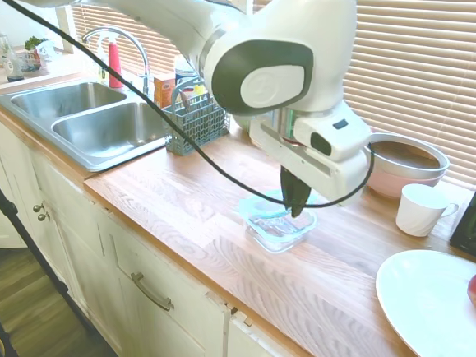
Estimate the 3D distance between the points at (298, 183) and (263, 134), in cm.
9.3
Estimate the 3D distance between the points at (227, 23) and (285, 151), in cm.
20.8
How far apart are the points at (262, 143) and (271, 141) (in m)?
0.026
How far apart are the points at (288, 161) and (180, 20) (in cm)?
24.6
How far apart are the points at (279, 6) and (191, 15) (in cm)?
11.4
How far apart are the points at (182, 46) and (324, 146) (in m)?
0.214
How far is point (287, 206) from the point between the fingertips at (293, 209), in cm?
1.6
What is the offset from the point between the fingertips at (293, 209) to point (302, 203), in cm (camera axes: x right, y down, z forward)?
0.9, -1.3, -2.3
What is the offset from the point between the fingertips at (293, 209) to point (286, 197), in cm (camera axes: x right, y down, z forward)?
-1.6, -2.3, -1.5
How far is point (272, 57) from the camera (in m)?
0.311
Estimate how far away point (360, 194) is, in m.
0.418
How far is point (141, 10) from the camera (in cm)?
36.1
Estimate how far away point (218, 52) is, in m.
0.327
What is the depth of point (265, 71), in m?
0.316
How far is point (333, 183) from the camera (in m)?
0.416
